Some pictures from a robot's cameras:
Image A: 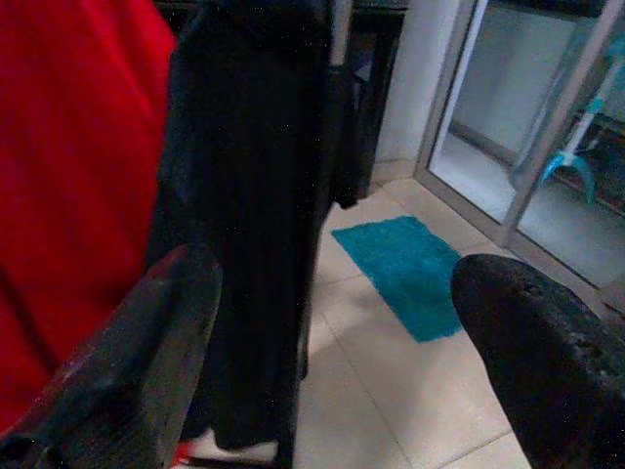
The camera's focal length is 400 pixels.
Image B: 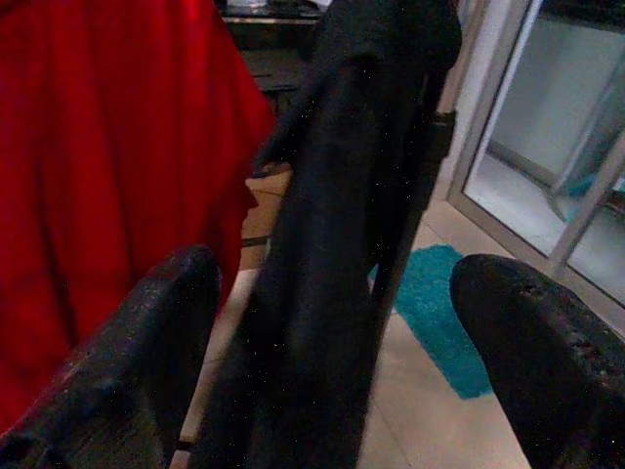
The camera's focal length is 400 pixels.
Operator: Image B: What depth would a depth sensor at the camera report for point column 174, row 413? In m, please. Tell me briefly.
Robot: Along the camera's viewing axis, point column 174, row 413 is 0.072 meters out.
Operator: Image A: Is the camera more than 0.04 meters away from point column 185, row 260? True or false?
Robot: true
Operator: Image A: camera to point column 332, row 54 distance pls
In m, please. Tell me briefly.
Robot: Point column 332, row 54 sits 0.356 meters from the camera.
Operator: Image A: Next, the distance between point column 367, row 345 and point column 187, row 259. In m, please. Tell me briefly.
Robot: The 3D distance between point column 367, row 345 and point column 187, row 259 comes to 0.962 meters.
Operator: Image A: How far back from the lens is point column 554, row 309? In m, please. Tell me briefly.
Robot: Looking through the camera, point column 554, row 309 is about 0.069 meters away.
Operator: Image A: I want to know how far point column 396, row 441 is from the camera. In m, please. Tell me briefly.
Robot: The z-distance from the camera to point column 396, row 441 is 0.825 meters.
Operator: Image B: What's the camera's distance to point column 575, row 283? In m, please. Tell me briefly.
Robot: The z-distance from the camera to point column 575, row 283 is 1.152 meters.
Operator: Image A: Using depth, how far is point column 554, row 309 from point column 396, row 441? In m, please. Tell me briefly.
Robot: From point column 554, row 309 to point column 396, row 441 it is 0.876 meters.
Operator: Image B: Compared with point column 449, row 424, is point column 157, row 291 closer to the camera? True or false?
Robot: true
